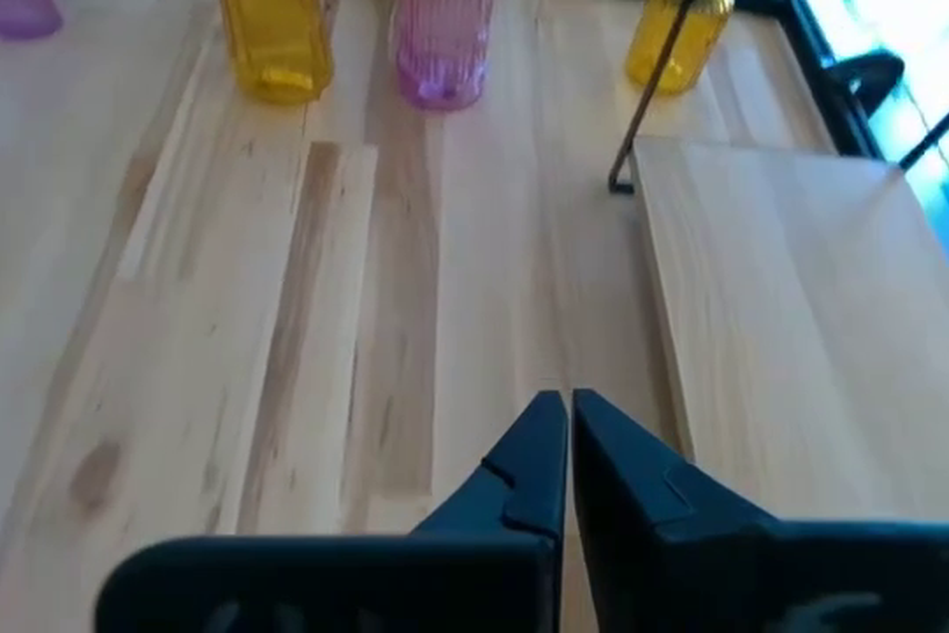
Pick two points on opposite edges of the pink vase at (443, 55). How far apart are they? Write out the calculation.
Physical span ≈ 6.3 cm
Edges: (394, 55), (485, 55)
Span in the image = 485 − 394 = 91 px
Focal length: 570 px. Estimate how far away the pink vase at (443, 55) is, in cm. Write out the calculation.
Depth = focal length × physical span / span in the image = 570 × 6.3 / 91 = 39.5 cm
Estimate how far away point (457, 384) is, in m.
0.312
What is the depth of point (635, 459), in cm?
7.5
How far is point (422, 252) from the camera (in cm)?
35.0
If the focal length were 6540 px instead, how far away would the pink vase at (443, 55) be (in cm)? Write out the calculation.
Depth = focal length × physical span / span in the image = 6540 × 6.3 / 91 = 452.8 cm
